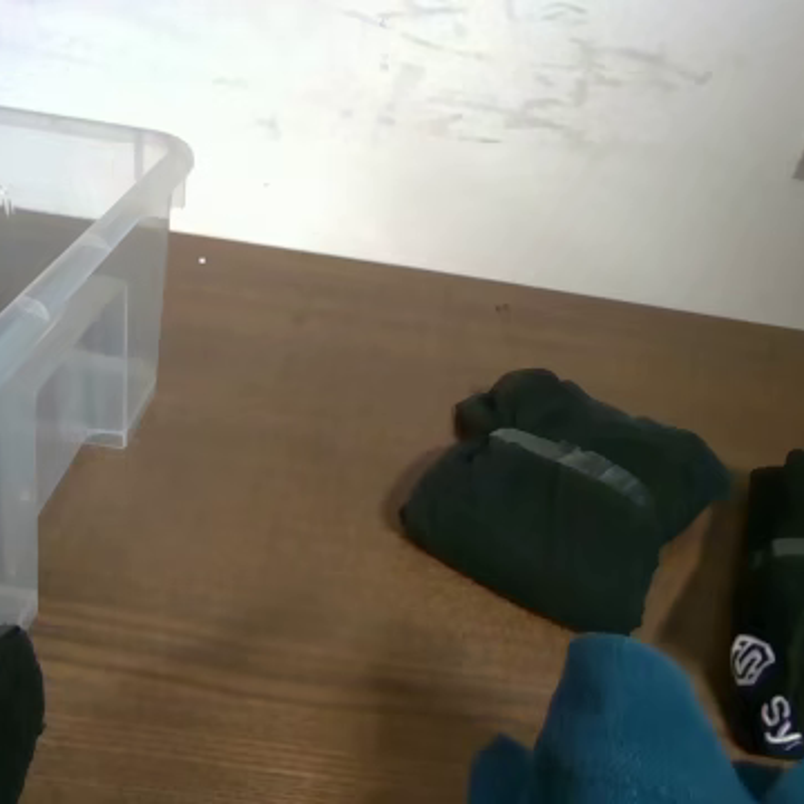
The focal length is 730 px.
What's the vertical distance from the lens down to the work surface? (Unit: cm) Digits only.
24.3
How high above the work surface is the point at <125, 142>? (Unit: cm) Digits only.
13.2
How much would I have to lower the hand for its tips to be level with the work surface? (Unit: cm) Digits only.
16.3
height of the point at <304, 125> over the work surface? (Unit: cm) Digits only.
10.2
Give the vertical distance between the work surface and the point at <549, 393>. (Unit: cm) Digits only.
3.5
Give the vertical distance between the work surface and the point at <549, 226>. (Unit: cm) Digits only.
5.5
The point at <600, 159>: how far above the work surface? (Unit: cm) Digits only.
11.6
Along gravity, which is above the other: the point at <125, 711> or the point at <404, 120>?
point at <404, 120>
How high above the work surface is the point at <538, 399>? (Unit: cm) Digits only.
3.4
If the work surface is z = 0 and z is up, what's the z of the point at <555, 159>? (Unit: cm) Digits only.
11.0
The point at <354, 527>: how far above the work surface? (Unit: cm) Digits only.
0.0
